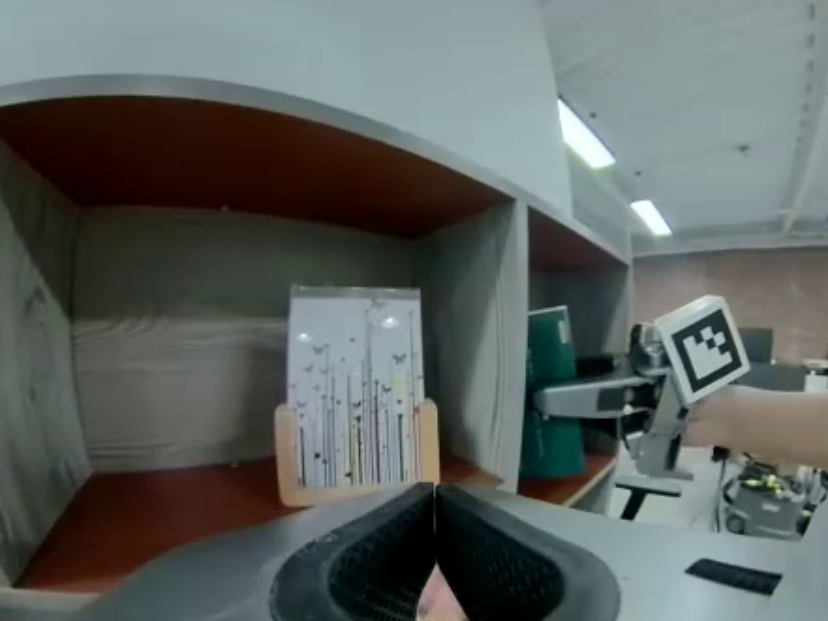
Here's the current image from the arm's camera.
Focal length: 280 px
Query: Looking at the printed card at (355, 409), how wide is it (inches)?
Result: 3.5 in
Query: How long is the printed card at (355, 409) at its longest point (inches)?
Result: 5.1 in
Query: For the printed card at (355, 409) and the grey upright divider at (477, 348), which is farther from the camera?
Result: the grey upright divider
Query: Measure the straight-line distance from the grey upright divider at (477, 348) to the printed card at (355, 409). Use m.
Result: 0.103 m
